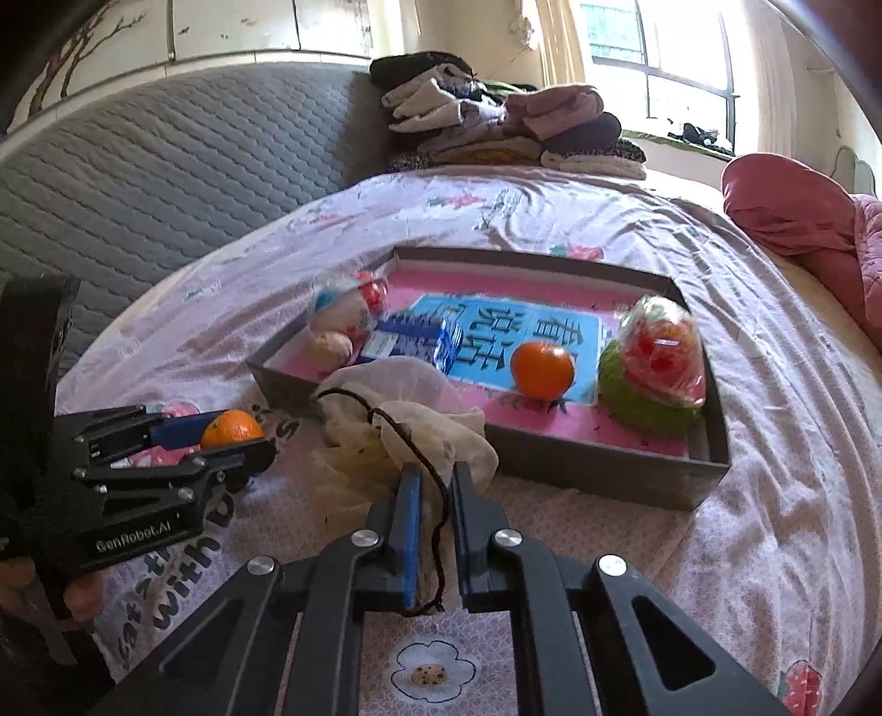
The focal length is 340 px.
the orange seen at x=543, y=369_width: 3.8 centimetres
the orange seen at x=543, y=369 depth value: 18.1 centimetres
